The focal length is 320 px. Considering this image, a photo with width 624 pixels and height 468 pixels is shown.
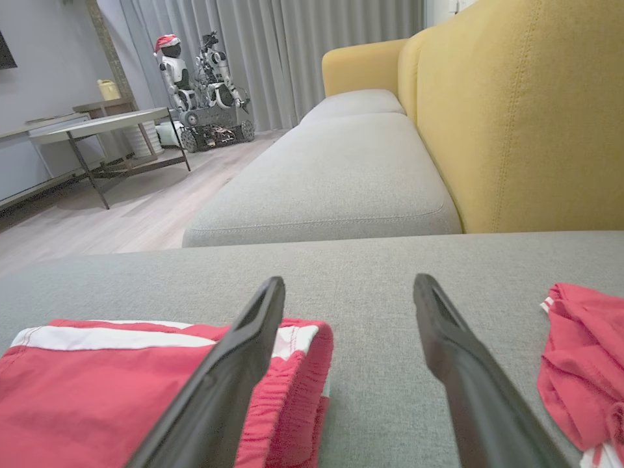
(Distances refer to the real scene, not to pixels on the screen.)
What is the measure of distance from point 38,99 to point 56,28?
652 millimetres

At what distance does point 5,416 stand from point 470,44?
2.476 feet

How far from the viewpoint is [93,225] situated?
5.938 feet

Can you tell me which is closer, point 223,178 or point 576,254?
point 576,254

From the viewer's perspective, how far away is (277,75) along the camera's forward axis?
355.3cm

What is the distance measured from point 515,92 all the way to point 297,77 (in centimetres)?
346.6

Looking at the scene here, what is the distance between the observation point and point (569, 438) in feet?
0.503

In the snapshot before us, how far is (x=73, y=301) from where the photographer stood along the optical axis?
1.285 ft

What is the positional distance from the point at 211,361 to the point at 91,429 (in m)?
0.174

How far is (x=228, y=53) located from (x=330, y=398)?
395.5 cm

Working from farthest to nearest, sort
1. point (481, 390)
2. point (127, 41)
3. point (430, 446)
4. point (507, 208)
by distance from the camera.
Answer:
point (127, 41)
point (507, 208)
point (430, 446)
point (481, 390)

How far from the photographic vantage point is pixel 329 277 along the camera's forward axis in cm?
34.0

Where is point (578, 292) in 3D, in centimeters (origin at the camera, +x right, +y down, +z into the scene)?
(21.4, 4.6, 23.1)

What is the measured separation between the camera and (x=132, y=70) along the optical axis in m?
3.504

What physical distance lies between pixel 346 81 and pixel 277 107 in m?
1.210

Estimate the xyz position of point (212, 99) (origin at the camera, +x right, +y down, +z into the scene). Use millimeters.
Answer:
(-960, -1308, 3344)

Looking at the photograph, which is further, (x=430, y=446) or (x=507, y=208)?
(x=507, y=208)

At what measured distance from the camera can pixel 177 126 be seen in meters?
3.363

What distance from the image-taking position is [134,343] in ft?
0.816

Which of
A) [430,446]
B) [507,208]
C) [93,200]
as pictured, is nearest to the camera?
[430,446]

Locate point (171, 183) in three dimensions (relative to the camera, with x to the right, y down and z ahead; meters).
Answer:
(-0.957, -0.341, 2.336)

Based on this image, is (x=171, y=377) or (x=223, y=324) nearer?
(x=171, y=377)

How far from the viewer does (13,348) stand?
29.1cm
